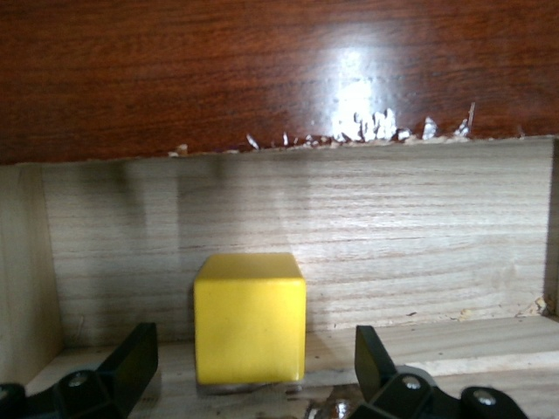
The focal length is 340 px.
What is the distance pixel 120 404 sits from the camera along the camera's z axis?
115 millimetres

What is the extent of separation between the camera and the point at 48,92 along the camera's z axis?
0.100 m

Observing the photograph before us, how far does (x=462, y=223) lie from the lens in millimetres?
205

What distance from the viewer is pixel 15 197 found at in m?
0.160

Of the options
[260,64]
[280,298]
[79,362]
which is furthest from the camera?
[79,362]

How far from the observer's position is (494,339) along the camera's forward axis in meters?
0.192

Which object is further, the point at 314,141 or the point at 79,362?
the point at 79,362

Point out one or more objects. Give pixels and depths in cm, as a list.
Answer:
- block [251, 319]: 15.2 cm

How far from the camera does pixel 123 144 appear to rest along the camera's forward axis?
10.3 cm

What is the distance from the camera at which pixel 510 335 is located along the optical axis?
0.638ft

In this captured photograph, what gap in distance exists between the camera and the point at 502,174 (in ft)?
0.667

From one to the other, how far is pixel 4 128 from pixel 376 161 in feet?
0.553

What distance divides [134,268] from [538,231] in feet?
0.806

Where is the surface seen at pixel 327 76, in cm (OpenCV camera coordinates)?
(1.4, -4.2, 10.6)

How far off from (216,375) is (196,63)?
13.1 cm

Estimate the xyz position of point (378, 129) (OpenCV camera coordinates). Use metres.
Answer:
(0.031, -0.026, 0.108)

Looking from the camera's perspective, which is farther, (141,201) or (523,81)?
(141,201)

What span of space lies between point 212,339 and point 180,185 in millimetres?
85
